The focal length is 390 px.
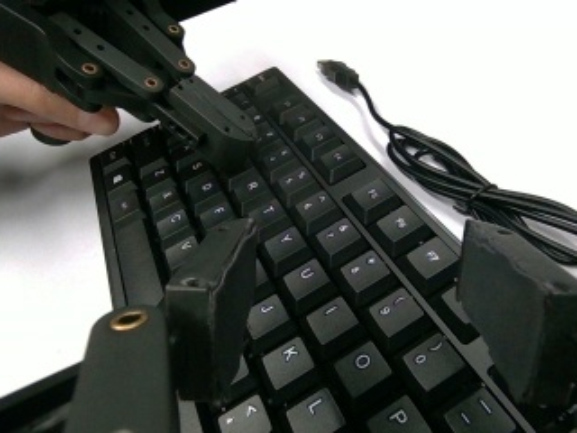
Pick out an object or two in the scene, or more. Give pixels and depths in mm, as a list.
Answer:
- USB plug (338, 73): 248 mm

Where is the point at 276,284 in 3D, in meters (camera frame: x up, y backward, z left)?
(-0.026, -0.151, 0.004)

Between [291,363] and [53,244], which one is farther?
[53,244]

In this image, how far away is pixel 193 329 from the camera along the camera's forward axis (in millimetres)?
70

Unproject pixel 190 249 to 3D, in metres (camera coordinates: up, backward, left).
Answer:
(-0.014, -0.169, 0.041)

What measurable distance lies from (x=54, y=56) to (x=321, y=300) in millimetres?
142

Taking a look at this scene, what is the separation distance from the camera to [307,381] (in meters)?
0.120

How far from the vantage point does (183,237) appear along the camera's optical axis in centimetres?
17.6

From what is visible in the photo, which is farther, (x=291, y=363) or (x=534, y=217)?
(x=534, y=217)

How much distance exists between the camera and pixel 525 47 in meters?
0.233

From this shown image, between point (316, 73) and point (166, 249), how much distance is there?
16.8cm

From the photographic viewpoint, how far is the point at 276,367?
12.6 centimetres

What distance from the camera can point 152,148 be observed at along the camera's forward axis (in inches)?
8.94

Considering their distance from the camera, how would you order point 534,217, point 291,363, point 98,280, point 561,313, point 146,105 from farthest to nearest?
1. point 98,280
2. point 146,105
3. point 534,217
4. point 291,363
5. point 561,313

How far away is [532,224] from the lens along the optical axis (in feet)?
0.503

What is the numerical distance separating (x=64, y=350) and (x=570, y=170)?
0.782 ft

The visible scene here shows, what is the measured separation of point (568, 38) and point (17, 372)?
343 mm

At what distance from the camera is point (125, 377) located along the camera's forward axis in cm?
5.6
